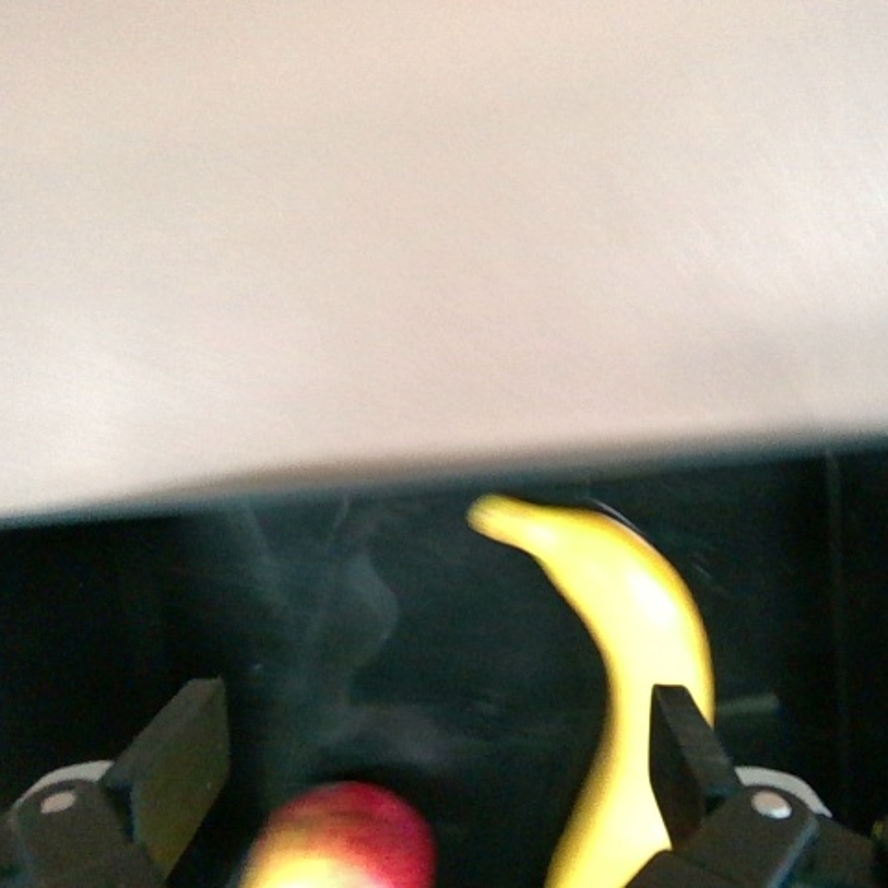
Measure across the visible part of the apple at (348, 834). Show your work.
Actual size ≈ 6.9 cm
Endpoints: (261, 834), (430, 834)
Size in pixels = 430 - 261 = 169 px
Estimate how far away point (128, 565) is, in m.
0.31
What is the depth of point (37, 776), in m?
0.25
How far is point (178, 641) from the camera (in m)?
0.31
